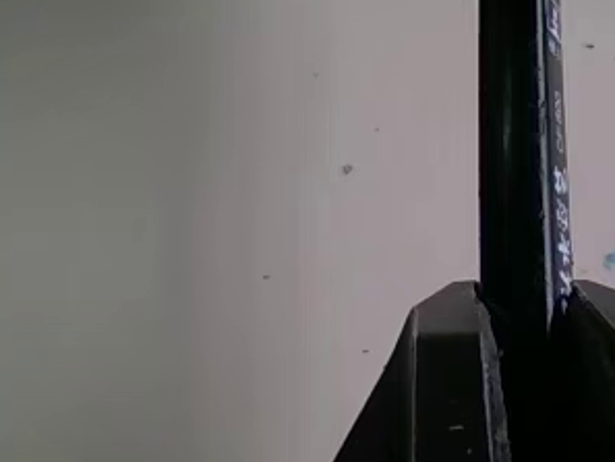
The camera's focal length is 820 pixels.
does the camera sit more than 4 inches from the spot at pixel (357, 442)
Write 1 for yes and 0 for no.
0
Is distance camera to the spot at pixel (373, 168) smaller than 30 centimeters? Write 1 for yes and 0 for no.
1
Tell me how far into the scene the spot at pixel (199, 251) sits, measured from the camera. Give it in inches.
approx. 6.0 inches
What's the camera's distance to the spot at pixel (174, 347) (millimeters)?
approx. 143 millimeters
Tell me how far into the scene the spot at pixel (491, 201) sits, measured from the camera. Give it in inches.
approx. 3.6 inches
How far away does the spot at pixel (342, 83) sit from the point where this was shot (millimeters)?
approx. 161 millimeters
